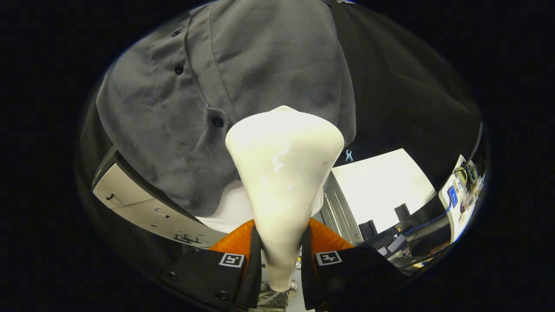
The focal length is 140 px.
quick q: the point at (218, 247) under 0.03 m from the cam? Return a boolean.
False
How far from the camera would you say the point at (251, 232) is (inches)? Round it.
Around 4 in.
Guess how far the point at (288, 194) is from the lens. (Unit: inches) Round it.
Around 4 in.
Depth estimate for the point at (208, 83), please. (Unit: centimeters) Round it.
Around 15 cm.
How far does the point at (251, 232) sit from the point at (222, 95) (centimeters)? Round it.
Around 20 cm.
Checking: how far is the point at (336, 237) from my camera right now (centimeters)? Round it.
Around 9 cm.
